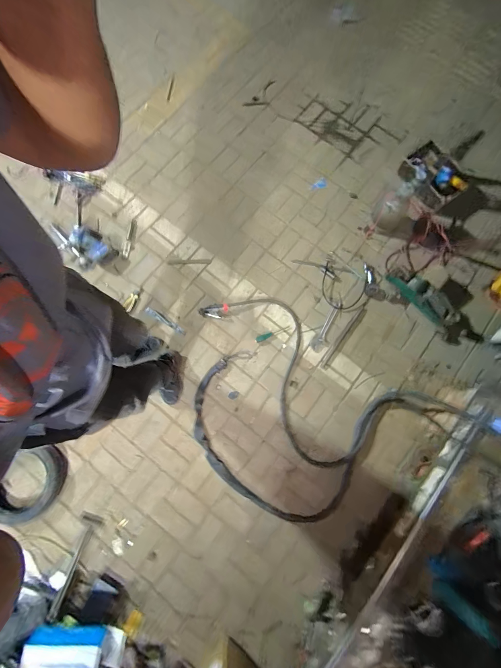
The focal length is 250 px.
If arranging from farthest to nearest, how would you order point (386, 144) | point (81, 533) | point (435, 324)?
point (386, 144), point (435, 324), point (81, 533)

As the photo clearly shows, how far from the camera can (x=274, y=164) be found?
148.9 centimetres

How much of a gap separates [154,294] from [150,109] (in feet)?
3.890

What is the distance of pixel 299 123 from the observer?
4.987 ft

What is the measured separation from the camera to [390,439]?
121.2cm

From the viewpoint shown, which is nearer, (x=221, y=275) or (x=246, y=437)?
(x=246, y=437)

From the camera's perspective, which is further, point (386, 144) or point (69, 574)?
point (386, 144)

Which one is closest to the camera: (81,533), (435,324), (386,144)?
(81,533)

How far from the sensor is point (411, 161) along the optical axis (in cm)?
137.9

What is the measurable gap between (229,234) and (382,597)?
5.408 feet

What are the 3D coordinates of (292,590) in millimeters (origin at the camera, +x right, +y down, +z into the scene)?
(183, 1105, 1087)

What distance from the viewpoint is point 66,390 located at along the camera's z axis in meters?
0.459

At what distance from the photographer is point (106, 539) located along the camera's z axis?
1.098m

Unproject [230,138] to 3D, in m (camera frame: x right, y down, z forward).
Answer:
(-0.124, -1.194, 1.537)

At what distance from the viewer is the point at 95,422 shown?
1.861 feet

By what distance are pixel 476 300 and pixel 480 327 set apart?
5.96 inches

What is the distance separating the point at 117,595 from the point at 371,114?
2.802 metres

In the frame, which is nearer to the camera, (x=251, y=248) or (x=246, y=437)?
(x=246, y=437)

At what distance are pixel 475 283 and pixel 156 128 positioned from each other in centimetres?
200.4

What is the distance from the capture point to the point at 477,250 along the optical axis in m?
1.337

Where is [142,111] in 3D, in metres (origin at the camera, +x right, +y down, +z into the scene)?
(-0.654, -1.350, 1.528)

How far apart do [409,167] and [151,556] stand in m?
2.312

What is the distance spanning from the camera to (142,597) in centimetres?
104.2
